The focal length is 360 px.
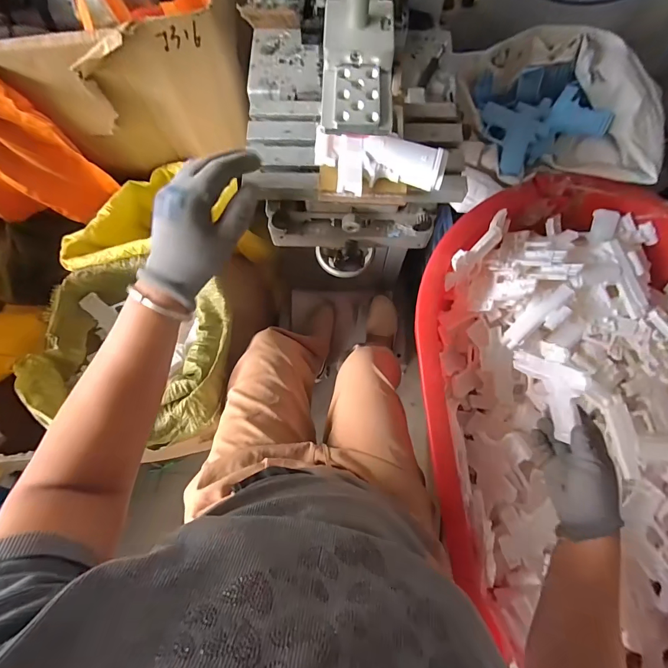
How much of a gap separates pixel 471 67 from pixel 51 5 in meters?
0.862

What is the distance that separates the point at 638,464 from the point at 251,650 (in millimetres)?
697

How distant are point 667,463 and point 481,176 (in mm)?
599

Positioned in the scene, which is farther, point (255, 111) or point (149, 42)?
point (149, 42)

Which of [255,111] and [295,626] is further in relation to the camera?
[255,111]

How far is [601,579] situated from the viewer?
377 mm

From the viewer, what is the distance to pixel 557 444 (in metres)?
0.489

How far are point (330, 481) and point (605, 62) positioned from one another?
0.832m

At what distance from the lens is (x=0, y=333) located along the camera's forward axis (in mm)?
881

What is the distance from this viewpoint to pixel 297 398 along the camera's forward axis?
66.0cm

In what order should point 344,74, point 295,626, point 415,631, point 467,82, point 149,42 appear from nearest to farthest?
point 295,626, point 415,631, point 344,74, point 149,42, point 467,82

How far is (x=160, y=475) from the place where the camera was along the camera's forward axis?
1092mm

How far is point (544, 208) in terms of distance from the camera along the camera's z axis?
678mm

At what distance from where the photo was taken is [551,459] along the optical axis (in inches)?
19.44

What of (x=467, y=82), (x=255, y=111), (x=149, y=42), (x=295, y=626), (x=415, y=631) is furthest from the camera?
(x=467, y=82)

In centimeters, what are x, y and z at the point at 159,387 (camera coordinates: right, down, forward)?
(-17.3, 5.3, 35.6)

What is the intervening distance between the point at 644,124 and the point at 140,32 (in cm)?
84.0

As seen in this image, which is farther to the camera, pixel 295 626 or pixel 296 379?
pixel 296 379

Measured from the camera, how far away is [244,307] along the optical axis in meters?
1.073

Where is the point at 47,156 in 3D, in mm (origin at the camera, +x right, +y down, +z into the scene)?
(-590, -366, 741)

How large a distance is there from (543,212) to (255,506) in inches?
27.70

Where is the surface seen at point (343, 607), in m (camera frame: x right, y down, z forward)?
(0.006, 0.176, 0.231)

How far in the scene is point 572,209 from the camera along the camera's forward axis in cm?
70.4
